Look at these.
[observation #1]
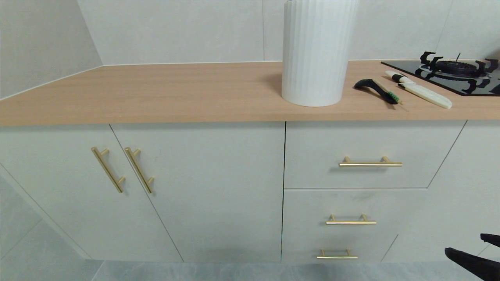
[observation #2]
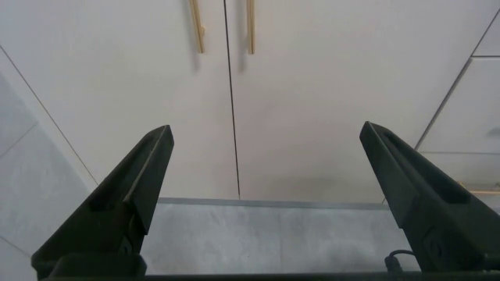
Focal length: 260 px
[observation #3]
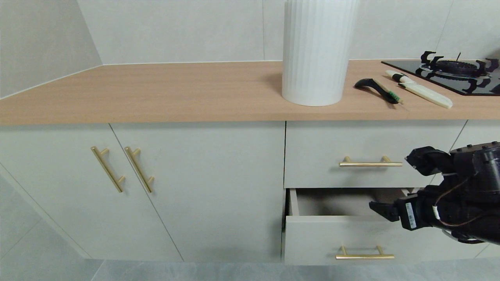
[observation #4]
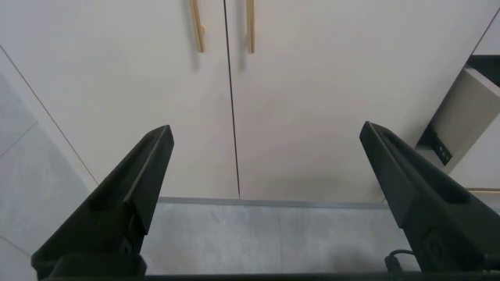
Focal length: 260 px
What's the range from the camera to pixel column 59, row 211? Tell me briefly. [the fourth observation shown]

56.6 centimeters.

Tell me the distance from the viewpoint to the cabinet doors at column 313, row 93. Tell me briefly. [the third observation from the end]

45.2 centimeters, roughly.

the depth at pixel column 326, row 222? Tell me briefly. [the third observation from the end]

About 73.3 centimeters.

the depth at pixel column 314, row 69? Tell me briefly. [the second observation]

Depth: 41.9 centimeters.

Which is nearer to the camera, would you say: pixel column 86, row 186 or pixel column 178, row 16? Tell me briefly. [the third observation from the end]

That's pixel column 178, row 16.

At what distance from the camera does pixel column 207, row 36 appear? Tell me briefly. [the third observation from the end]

Roughly 38.1 centimeters from the viewpoint.

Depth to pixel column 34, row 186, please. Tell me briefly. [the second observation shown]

It's about 50.8 centimeters away.

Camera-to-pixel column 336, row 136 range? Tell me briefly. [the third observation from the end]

Maybe 52.3 centimeters.

